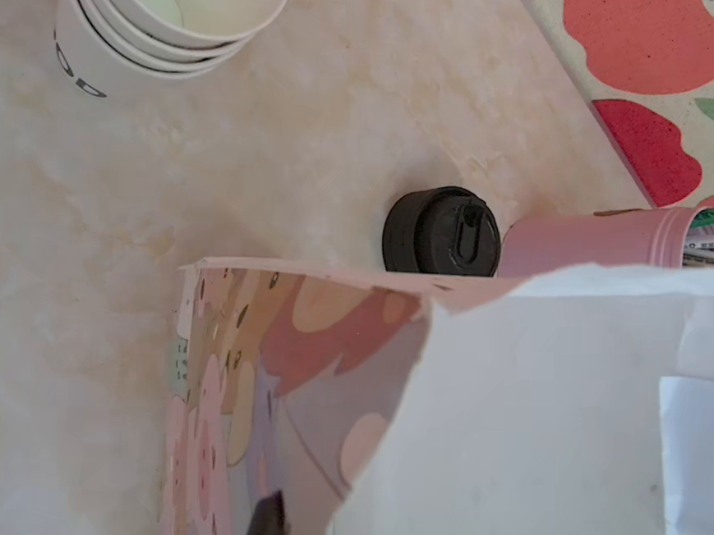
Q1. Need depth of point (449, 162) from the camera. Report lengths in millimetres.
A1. about 510 mm

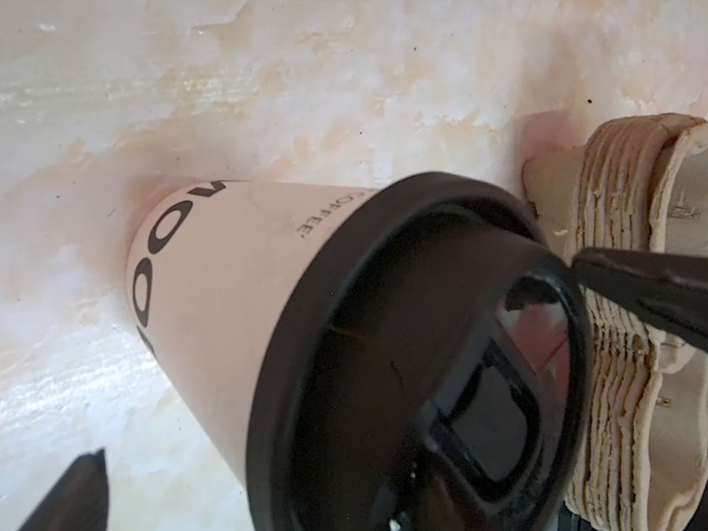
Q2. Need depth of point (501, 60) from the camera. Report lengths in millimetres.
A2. about 302 mm

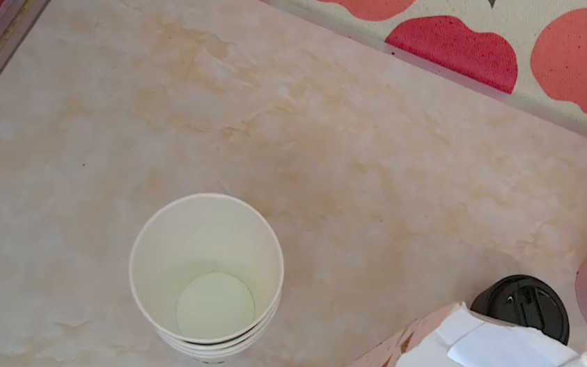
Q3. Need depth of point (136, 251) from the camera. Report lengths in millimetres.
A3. about 283 mm

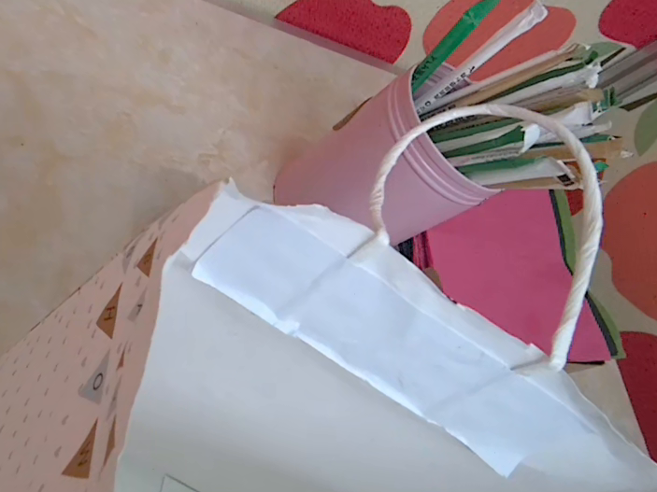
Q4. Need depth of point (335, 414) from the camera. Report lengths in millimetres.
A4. about 298 mm

